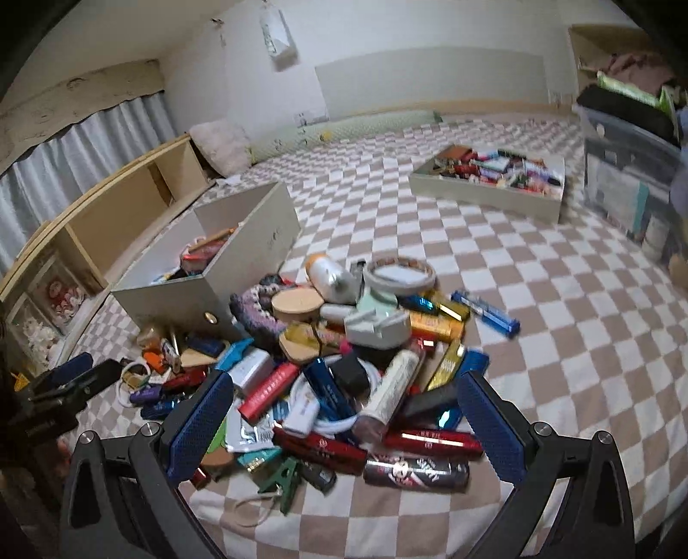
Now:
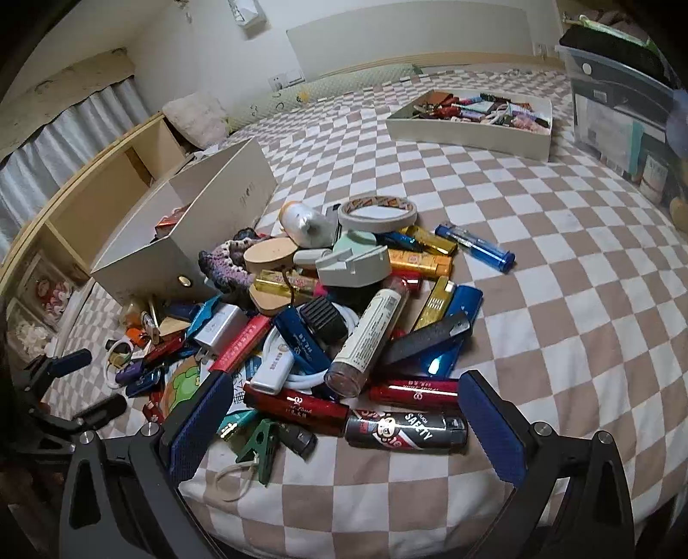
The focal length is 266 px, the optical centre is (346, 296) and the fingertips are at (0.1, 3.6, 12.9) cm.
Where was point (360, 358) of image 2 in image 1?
[384, 412]
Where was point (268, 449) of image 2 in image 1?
[291, 483]
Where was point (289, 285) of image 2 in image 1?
[318, 339]
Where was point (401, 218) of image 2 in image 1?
[422, 284]
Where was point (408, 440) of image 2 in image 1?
[418, 481]
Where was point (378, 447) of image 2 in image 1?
[391, 486]
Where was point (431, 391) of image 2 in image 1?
[439, 441]
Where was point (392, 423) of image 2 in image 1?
[405, 467]
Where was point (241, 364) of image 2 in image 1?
[268, 406]
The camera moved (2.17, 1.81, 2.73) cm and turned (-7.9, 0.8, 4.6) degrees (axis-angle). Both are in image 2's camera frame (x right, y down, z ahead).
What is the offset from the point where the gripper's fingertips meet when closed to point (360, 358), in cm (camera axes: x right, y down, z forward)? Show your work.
In image 1: (384, 412)
Lens distortion: too large to triangulate
Depth by eye ≈ 16.1 cm
Right of the camera = (x − centre x) × depth / focal length = (360 − 346) × 16.1 / 266 = 0.8 cm
Down from the camera = (y − centre y) × depth / focal length = (358 − 296) × 16.1 / 266 = 3.8 cm
From the fingertips = (right, down, depth) − fingertips = (0.8, 3.8, 16.1) − (0.1, 3.6, 12.9) = (0.7, 0.2, 3.2) cm
Between the fingers? no
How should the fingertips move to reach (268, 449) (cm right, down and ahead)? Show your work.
In image 1: (291, 483)
Lens distortion: too large to triangulate
Depth by eye ≈ 16.6 cm
Right of the camera ≈ -5.8 cm
Down from the camera ≈ 11.3 cm
From the fingertips = (right, down, depth) − fingertips = (-5.8, 11.3, 16.6) − (0.1, 3.6, 12.9) = (-5.9, 7.7, 3.7) cm
Between the fingers? no
